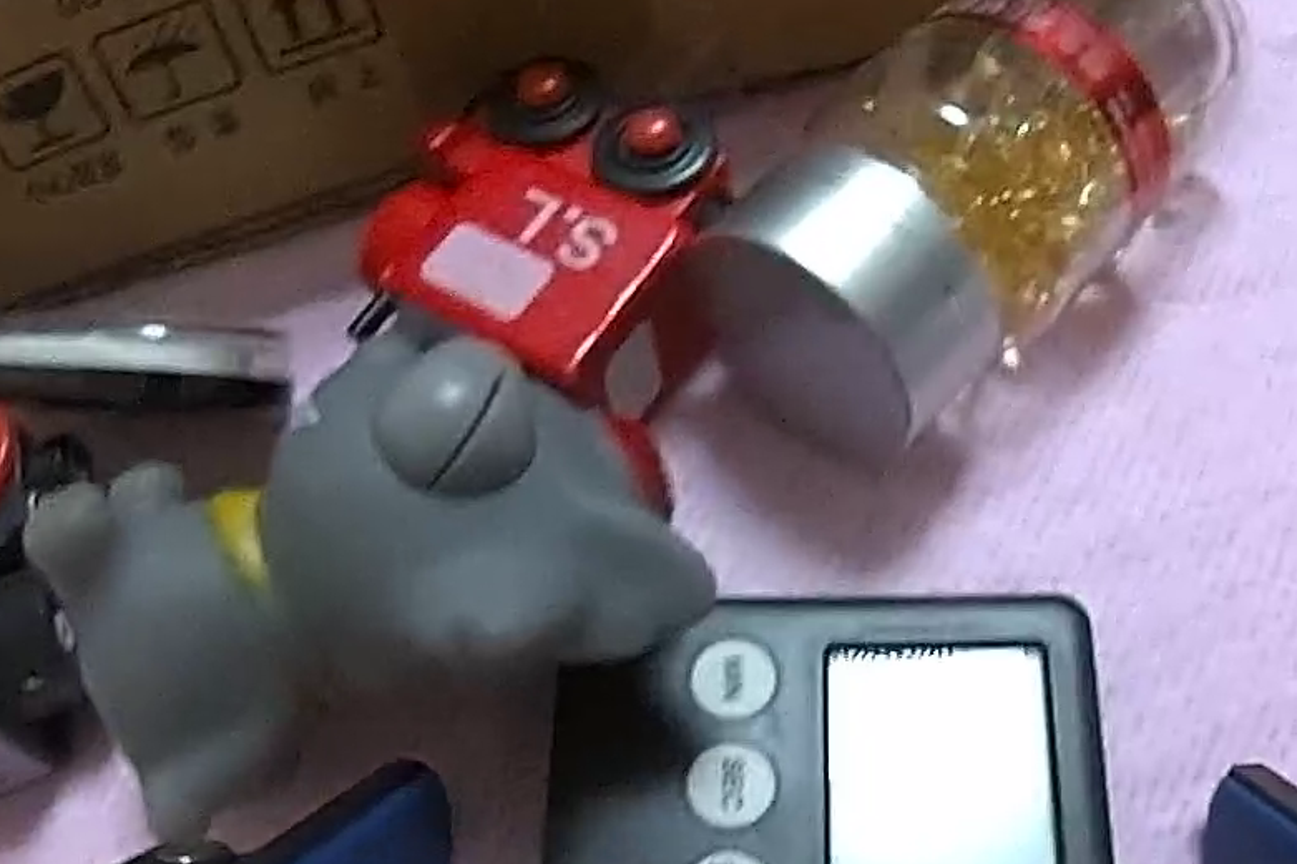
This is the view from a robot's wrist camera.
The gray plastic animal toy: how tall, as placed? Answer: It stands 49mm high.
